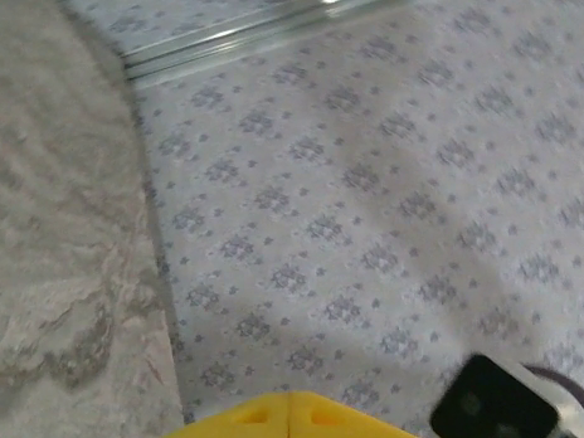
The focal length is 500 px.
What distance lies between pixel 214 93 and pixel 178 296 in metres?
0.308

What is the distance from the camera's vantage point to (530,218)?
2.134 ft

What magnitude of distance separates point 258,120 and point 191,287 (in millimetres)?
265

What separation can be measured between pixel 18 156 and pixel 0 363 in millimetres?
184

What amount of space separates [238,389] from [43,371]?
0.337m

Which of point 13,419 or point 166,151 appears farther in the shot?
point 166,151

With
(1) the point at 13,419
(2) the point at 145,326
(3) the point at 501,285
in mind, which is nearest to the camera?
(1) the point at 13,419

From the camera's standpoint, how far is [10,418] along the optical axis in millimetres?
356

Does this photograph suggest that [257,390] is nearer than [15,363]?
No

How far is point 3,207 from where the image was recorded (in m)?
0.403

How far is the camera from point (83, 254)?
50.0cm

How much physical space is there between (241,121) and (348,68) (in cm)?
17.2

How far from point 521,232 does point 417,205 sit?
0.138 meters

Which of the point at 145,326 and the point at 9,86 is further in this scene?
the point at 145,326

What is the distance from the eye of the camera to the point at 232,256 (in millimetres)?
716

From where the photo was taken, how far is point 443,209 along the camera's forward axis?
67.1 centimetres

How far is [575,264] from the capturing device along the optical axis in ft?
2.082

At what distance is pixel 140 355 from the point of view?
0.561 metres

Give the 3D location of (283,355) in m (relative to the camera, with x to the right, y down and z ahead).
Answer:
(-0.012, 0.191, 0.686)

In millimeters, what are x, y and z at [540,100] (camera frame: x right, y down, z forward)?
(330, -158, 664)

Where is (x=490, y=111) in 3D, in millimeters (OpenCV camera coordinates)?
(267, -145, 674)

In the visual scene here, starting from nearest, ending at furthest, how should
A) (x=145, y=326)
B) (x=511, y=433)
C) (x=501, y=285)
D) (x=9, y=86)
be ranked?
1. (x=511, y=433)
2. (x=9, y=86)
3. (x=145, y=326)
4. (x=501, y=285)

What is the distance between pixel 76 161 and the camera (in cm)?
52.8
